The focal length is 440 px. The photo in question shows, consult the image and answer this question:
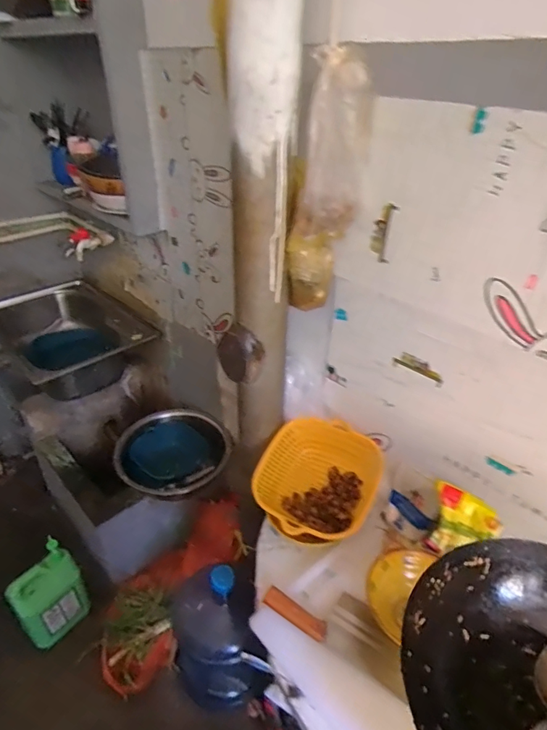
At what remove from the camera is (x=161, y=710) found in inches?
47.91

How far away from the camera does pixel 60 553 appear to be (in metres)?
1.35

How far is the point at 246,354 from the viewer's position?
845 millimetres

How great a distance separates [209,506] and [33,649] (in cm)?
66.4

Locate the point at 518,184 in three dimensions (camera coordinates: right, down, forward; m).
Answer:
(0.327, -0.241, 0.585)

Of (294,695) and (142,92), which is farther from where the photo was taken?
(142,92)

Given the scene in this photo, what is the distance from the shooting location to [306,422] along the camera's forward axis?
37.75 inches

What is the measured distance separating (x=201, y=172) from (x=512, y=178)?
745 millimetres

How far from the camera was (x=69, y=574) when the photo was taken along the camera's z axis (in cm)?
135.1

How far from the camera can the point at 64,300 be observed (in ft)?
6.24

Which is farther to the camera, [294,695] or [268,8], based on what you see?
[294,695]

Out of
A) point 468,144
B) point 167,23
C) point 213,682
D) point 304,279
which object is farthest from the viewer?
point 213,682

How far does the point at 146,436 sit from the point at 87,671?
69.2 centimetres

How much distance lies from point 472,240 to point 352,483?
54.4 centimetres

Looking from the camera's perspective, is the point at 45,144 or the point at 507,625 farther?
the point at 45,144

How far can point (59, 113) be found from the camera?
168.6 centimetres

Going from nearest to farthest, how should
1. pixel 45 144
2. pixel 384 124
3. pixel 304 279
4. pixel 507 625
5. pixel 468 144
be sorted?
pixel 507 625 → pixel 468 144 → pixel 384 124 → pixel 304 279 → pixel 45 144

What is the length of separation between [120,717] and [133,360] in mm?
1078

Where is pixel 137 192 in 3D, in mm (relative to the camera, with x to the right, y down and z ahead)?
(-383, -487, 1239)

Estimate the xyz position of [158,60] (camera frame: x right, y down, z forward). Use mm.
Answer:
(-274, -728, 1049)

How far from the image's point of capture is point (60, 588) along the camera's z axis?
133.5 centimetres

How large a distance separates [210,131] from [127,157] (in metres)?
0.26

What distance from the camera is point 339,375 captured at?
96.3 cm
